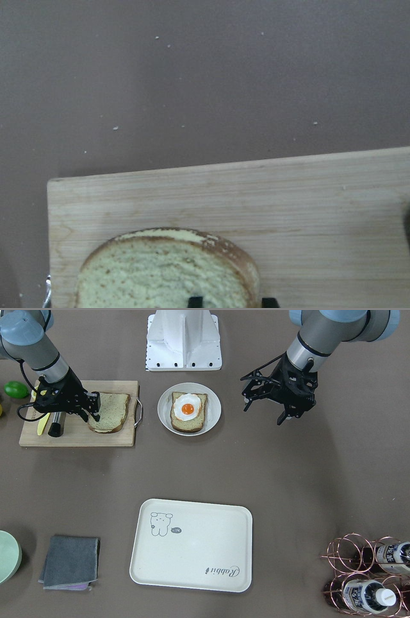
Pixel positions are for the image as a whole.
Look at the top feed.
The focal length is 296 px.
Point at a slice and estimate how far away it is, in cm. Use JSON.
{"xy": [160, 270], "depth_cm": 15.1}
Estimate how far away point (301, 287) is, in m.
0.154
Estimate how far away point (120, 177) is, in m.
0.184
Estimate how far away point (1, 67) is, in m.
0.240
